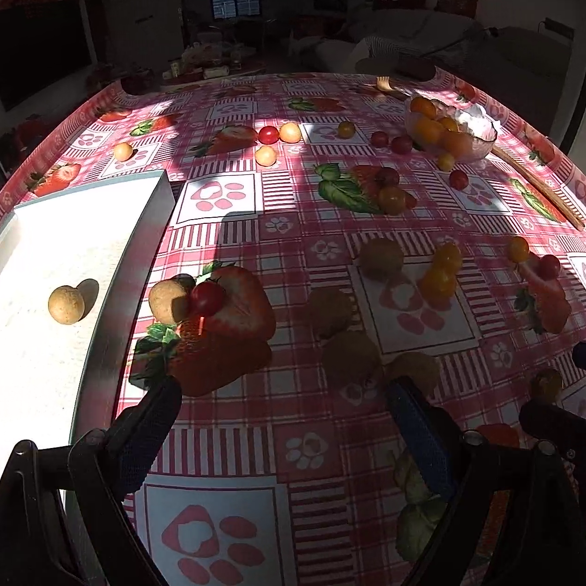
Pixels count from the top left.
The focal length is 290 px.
Which horizontal direction in the frame leads the brown fruit seen at 380,256 to the dull yellow-brown round fruit seen at 65,300?
=> left
The red cherry tomato seen at 207,296 is the destination. Which way should the brown fruit seen at 380,256 be pushed: left or right?
=> left
